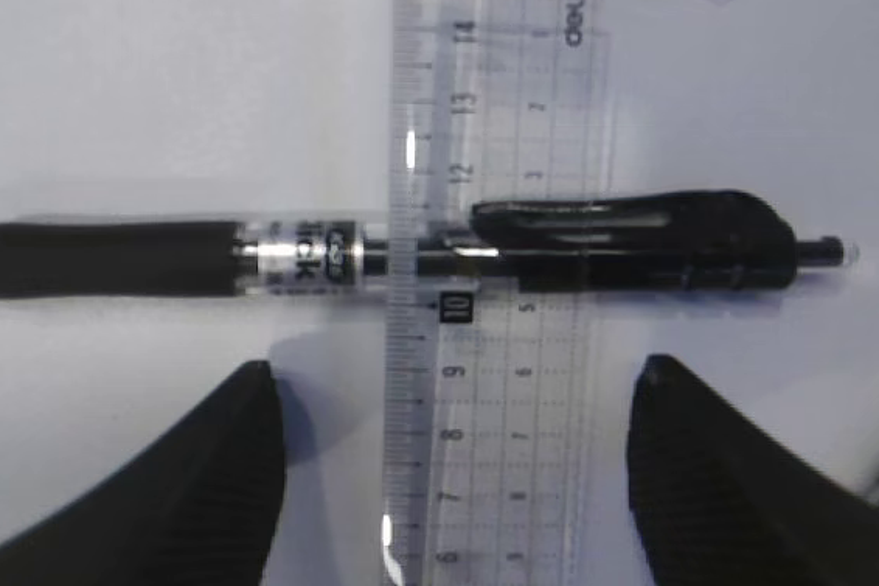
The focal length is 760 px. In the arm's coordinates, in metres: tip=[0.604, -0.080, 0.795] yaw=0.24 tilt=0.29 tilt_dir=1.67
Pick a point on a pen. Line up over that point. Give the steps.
Pen: at (381, 255)
Going straight down, the gripper lands at: (450, 375)
Gap right in the image ≈ -0.012 m
Gap up in the image ≈ 0.020 m
Image right, in the arm's axes = (cos(yaw), sin(yaw)) = (cos(0.24), sin(0.24)) = (0.971, 0.238)
Image up, in the arm's axes = (-sin(yaw), cos(yaw)) = (-0.238, 0.971)
Move = gap right × image right + gap up × image up = -0.012 × (0.971, 0.238) + 0.020 × (-0.238, 0.971) = (-0.016, 0.017) m
Target = tip + move = (0.604, -0.080) + (-0.016, 0.017) = (0.588, -0.063) m
Distance to move = √((-0.016)² + 0.017²) = 0.023 m
Lined up before moving (within 0.02 m)? 0.023 ≥ 0.02, so no
